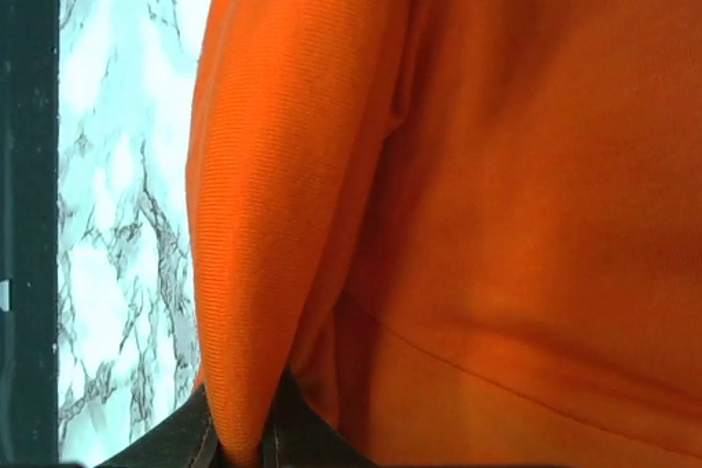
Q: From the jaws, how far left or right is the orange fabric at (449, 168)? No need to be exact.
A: Right: 5 cm
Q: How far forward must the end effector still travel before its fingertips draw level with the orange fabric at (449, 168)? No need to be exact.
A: Approximately 2 cm
